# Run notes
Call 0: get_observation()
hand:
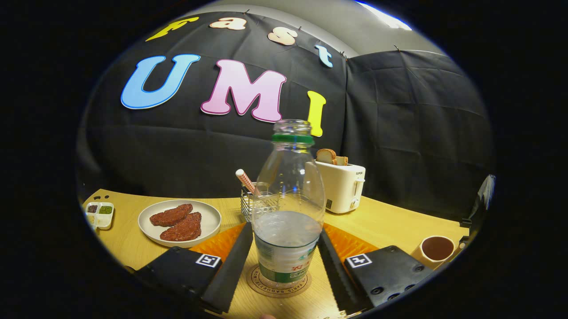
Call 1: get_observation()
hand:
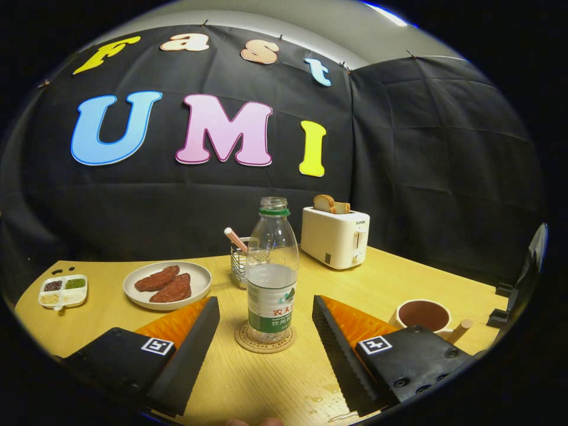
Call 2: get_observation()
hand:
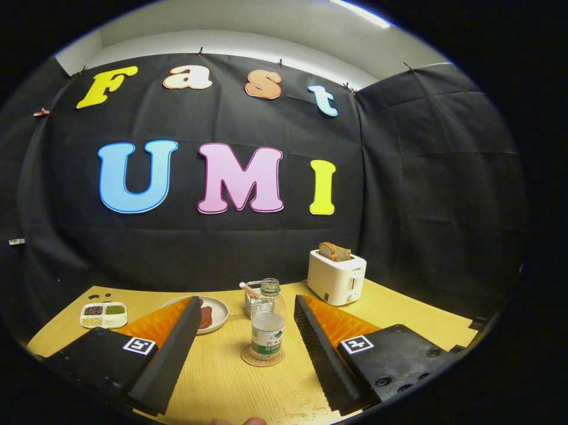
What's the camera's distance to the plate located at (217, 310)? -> roughly 47.8 cm
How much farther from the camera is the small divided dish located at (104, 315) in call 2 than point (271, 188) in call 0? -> 17.9 cm
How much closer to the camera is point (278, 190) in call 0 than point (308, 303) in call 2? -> 2.9 cm
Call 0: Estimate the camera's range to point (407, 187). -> roughly 69.1 cm
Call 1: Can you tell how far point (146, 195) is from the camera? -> roughly 45.9 cm
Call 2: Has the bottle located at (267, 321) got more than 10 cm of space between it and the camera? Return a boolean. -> true
